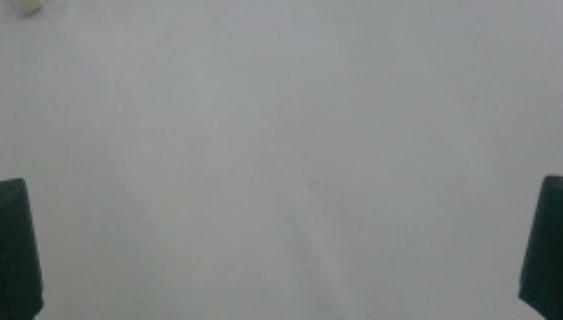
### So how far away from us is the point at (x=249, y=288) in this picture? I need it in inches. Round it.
about 8 inches

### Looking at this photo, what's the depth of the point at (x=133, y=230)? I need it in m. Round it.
about 0.20 metres

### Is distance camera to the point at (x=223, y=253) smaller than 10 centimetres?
no

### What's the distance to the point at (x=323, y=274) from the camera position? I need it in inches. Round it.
about 8 inches

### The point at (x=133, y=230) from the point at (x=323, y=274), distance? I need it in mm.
about 78 millimetres

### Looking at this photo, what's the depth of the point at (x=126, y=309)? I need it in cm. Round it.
about 19 centimetres

